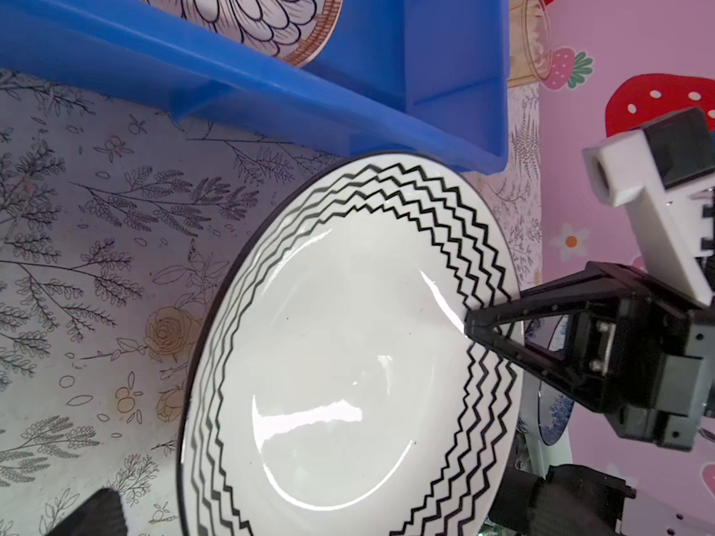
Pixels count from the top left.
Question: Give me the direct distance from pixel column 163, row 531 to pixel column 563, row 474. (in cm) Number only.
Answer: 42

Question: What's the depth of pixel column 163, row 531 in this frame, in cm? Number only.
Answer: 24

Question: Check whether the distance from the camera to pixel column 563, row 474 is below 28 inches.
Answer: Yes.

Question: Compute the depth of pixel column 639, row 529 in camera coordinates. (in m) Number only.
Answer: 0.42

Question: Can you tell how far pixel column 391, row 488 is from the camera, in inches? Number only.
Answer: 10

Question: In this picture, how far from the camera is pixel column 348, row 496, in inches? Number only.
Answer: 9

